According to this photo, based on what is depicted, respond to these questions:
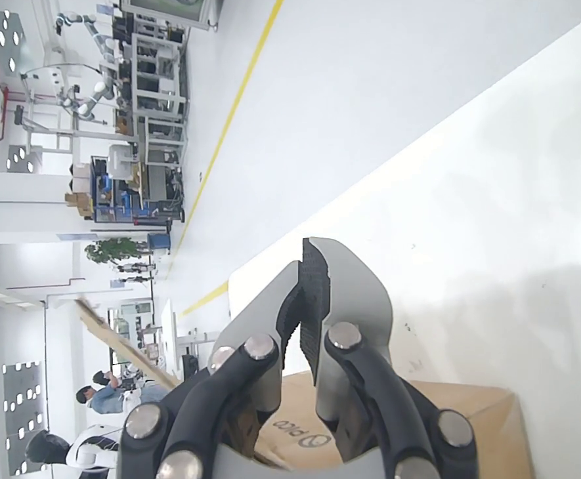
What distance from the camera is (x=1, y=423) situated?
5295mm

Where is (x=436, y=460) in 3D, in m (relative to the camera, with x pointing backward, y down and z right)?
(-0.059, 0.046, 0.030)

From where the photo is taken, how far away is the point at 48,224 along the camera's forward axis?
479.7 cm

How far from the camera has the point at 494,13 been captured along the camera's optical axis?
0.796 metres

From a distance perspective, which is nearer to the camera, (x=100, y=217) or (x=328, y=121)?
(x=328, y=121)

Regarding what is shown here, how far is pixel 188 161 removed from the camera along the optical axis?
448.4 centimetres

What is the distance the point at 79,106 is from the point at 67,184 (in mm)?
1274

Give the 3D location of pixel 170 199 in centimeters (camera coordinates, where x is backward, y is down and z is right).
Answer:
(-487.1, -61.4, -184.6)

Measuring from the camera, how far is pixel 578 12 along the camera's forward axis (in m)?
0.620

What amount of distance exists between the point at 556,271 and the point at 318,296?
6.05 inches

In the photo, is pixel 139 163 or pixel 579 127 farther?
pixel 139 163

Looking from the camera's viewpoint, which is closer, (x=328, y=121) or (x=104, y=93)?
(x=328, y=121)

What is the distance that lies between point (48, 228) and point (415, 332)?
5.891 metres

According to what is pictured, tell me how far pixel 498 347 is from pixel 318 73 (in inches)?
65.50

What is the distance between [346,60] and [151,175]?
158.99 inches

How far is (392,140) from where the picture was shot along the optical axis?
3.782ft

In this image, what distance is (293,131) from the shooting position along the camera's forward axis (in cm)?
183.4

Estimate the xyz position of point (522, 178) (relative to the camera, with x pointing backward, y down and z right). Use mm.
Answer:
(-181, -38, 140)

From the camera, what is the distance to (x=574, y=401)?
0.499ft

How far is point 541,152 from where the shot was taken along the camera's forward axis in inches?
6.73

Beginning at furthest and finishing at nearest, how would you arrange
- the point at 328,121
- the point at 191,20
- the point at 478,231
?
the point at 191,20 > the point at 328,121 > the point at 478,231

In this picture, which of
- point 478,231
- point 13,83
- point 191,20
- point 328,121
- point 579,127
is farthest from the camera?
point 13,83

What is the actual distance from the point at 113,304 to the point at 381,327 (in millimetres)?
7111
